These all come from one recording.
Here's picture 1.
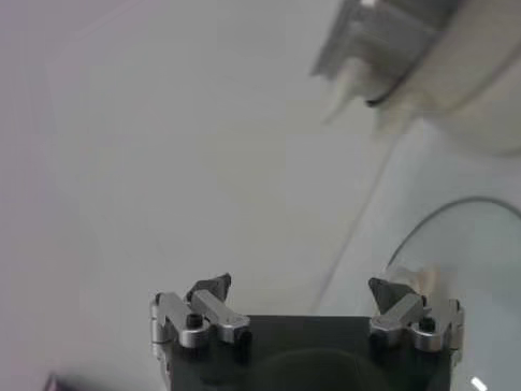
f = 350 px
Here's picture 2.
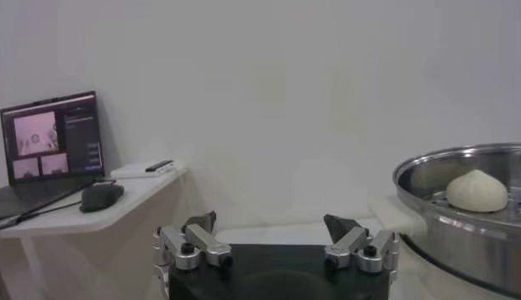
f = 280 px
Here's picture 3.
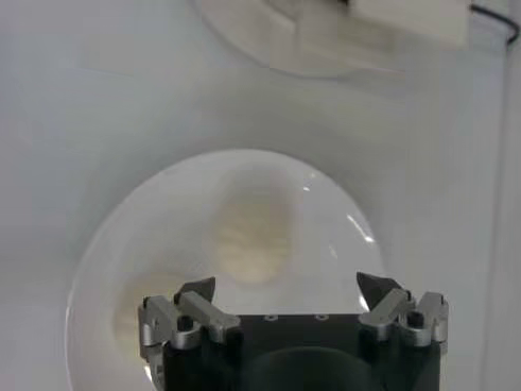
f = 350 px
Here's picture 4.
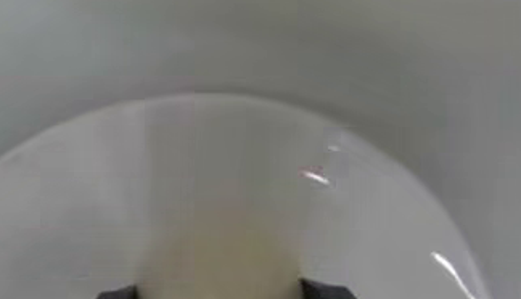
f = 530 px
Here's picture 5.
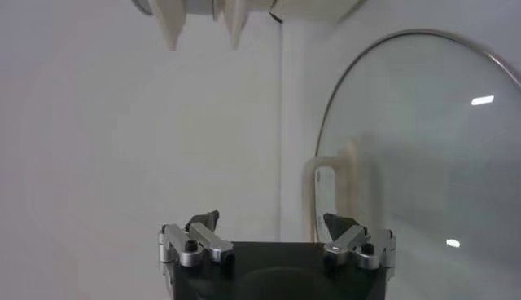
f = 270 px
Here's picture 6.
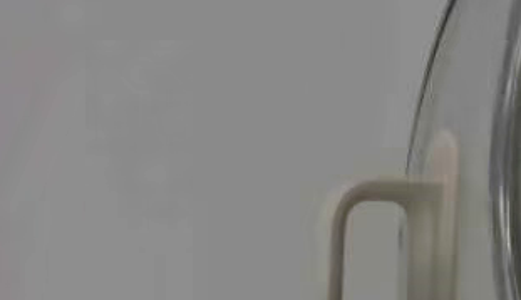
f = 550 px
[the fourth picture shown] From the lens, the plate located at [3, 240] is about 21.8 centimeters away.
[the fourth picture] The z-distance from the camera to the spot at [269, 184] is 25.2 centimeters.
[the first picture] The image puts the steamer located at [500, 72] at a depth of 25.1 centimeters.
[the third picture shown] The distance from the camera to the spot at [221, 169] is 32.8 centimeters.
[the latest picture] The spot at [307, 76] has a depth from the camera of 54.4 centimeters.
